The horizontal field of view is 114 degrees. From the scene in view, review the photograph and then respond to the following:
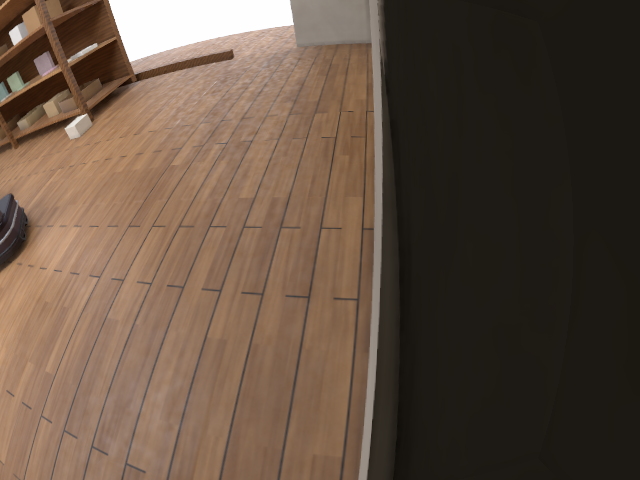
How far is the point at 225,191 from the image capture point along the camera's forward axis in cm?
165.0

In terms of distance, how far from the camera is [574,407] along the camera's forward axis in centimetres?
10.2

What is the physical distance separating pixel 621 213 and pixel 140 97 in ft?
13.475

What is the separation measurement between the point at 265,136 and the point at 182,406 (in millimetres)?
1627

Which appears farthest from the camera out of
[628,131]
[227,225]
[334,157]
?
[334,157]

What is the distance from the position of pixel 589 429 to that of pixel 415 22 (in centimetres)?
75.1

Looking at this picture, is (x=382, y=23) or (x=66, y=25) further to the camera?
(x=66, y=25)

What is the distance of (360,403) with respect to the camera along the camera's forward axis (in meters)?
0.895

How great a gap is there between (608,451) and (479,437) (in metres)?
0.168

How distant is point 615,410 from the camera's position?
74mm

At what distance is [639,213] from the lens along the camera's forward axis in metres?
0.075

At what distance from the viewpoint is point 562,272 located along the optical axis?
0.132 m

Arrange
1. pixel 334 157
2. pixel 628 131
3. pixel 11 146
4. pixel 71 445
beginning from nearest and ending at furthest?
pixel 628 131 < pixel 71 445 < pixel 334 157 < pixel 11 146

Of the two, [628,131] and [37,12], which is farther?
[37,12]

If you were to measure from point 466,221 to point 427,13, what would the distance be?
38.9 cm

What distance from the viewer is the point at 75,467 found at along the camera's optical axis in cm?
74.3

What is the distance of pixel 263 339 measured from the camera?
1.077 meters

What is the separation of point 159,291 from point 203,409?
56.9 centimetres

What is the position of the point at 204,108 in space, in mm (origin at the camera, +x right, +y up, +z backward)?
(-984, 1121, -2476)

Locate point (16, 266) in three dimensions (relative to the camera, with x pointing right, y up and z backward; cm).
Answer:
(-206.3, -18.0, -150.0)

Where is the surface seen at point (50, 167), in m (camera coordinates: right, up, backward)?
(-2.704, 0.727, -2.389)

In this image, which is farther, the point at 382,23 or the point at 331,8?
the point at 331,8

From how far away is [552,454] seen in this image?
0.107 m
